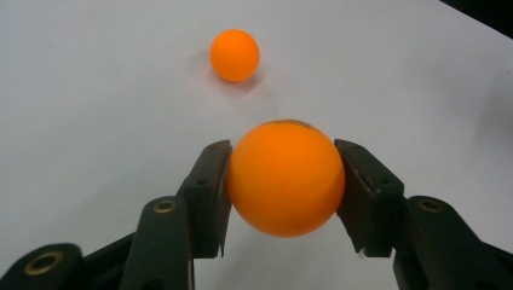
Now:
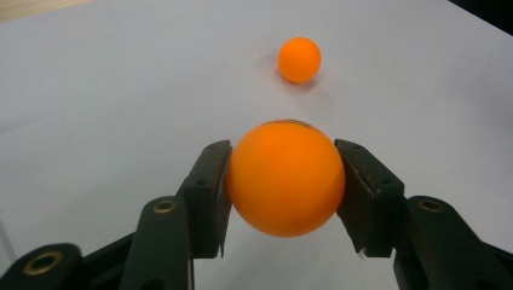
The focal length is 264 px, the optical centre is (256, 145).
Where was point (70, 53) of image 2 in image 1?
out of view
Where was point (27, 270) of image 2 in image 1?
on the gripper
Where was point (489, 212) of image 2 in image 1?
hidden
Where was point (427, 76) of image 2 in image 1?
[383, 64]
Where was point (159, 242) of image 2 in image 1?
on the gripper
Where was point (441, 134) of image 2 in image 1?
[398, 128]
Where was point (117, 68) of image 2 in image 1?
[12, 77]
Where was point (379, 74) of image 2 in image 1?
[331, 65]
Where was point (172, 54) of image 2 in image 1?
[86, 57]
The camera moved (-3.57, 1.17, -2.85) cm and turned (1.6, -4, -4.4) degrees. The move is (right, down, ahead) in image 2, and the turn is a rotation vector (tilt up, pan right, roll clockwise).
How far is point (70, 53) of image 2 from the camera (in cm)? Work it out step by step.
Same point in image 1: out of view, so can't triangulate
Depth by eye: about 22.4 cm
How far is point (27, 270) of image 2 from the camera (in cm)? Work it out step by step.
Same point in image 1: it moves with the camera, so can't triangulate
Depth by eye: about 5.0 cm
